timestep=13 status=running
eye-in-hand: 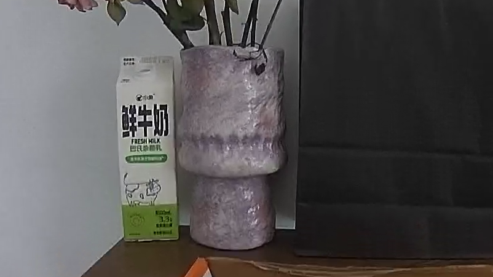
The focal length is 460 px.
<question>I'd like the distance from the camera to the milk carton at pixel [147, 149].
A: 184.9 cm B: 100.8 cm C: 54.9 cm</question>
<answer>C</answer>
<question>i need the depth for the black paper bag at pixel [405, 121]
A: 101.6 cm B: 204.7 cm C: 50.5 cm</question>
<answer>C</answer>
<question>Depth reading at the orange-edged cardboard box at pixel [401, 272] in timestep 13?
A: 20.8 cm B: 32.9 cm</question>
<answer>B</answer>
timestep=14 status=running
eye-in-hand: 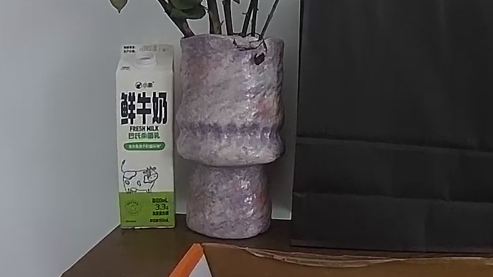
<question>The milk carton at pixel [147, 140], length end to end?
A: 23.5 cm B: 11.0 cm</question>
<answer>A</answer>
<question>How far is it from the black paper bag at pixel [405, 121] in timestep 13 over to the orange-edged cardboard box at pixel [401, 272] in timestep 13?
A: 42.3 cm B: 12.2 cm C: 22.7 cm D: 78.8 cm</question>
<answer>C</answer>
